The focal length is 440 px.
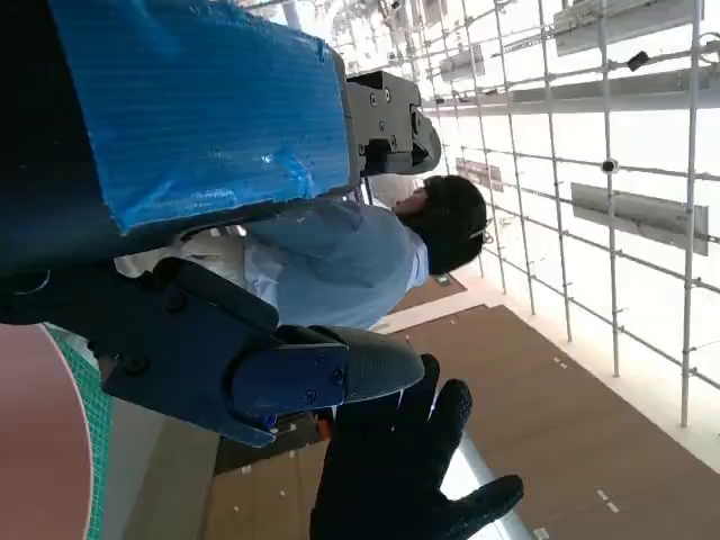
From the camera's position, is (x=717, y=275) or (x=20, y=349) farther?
(x=717, y=275)

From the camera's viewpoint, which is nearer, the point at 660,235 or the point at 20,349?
the point at 20,349

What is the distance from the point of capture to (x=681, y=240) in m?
2.64

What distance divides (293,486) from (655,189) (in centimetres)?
280.1

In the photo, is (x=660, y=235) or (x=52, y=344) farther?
(x=660, y=235)

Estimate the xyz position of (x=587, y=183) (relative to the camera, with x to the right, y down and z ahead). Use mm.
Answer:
(1682, -652, 3215)

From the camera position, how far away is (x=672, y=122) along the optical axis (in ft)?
8.00

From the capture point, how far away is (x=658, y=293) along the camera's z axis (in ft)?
9.65

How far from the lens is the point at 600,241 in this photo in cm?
330.0

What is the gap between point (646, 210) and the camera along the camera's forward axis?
2.82 m

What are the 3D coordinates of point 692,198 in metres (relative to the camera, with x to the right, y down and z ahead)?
(1.894, -0.421, 2.476)

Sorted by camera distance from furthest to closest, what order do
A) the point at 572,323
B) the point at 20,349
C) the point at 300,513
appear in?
the point at 572,323 > the point at 300,513 > the point at 20,349

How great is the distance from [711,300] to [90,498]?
10.754ft

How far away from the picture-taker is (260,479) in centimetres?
254.3

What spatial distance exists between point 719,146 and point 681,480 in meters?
1.70

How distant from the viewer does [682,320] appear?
2815 mm

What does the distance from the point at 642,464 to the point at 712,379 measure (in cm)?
90.0

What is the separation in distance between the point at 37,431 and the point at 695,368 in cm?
351.0

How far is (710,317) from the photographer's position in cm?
265.6

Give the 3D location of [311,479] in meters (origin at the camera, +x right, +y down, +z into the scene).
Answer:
(-0.270, 1.178, 2.500)

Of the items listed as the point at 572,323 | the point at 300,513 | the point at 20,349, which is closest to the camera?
the point at 20,349

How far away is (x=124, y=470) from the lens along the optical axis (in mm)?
1813

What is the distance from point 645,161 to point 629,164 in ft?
0.42
